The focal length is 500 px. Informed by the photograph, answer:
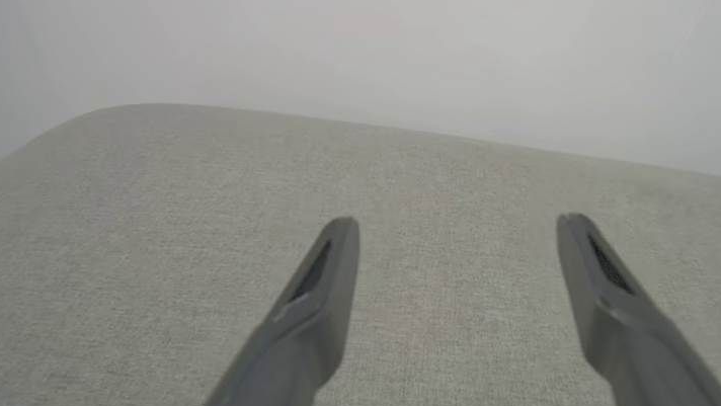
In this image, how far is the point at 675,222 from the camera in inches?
15.24

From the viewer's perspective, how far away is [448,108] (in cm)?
68.8

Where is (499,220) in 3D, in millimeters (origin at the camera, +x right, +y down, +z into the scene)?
(106, 14, 377)

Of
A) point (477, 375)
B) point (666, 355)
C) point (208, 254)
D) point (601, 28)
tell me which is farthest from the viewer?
point (601, 28)

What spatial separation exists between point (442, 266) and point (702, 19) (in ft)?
1.83

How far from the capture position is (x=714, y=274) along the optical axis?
32.9cm

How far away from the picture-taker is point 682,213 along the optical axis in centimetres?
40.0

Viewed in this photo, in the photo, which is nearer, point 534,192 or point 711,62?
point 534,192

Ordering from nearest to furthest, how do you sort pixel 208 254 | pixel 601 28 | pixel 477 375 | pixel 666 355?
pixel 666 355, pixel 477 375, pixel 208 254, pixel 601 28

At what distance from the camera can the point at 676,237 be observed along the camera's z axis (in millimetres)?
368

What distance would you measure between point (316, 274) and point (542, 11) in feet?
2.04

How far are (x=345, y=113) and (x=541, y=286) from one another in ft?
1.48

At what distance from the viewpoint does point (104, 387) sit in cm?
26.4

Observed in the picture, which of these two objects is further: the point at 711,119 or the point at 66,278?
the point at 711,119

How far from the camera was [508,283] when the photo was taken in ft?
1.04

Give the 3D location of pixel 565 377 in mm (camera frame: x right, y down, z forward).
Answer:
(109, 94, 263)

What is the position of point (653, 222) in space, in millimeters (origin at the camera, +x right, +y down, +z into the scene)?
(243, 18, 385)

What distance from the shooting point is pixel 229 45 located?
67.4 centimetres

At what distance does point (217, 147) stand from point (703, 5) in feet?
2.04

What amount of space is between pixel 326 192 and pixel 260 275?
0.10 m

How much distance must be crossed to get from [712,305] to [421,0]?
480mm

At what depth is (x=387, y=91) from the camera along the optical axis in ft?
2.25

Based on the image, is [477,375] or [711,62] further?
[711,62]
